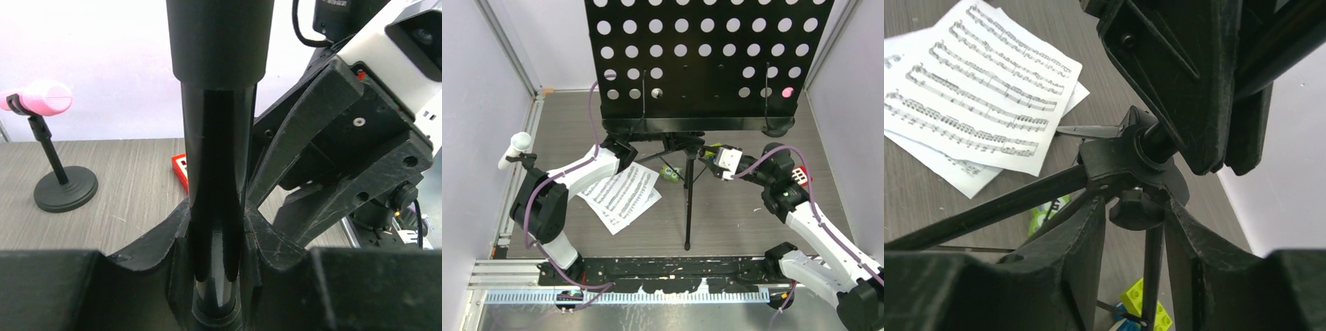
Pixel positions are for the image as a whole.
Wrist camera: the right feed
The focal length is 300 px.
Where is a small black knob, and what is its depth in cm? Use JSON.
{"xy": [1137, 210], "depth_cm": 15.0}
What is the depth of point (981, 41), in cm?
45.7
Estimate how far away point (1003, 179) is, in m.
0.38
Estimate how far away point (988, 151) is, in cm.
37.9
